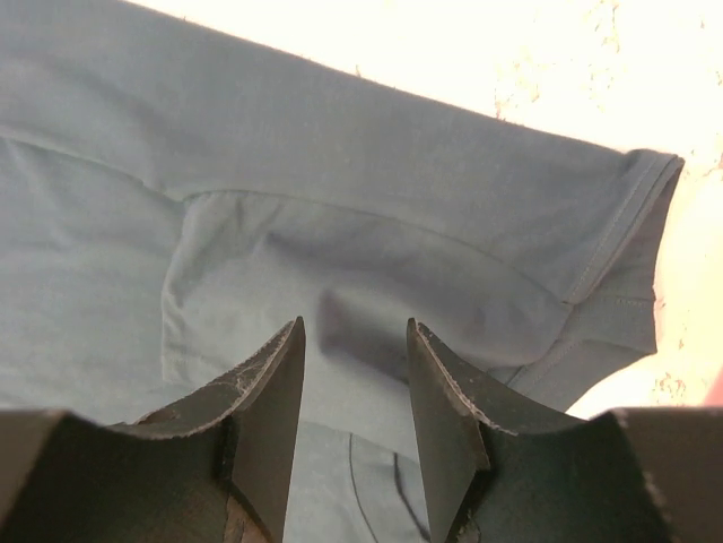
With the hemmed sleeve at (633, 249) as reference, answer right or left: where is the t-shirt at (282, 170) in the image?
Left.
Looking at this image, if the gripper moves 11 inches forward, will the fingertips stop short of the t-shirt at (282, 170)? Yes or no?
No.
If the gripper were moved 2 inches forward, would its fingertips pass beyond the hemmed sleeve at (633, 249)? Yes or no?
No.
